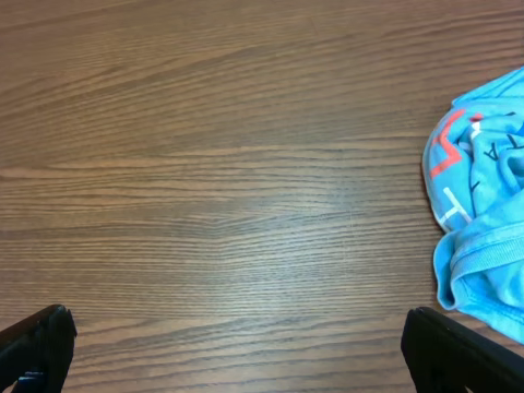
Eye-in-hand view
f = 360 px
The left-right offset of the cloth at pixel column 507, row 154 with respect to the end effector is 0.191 metres right.
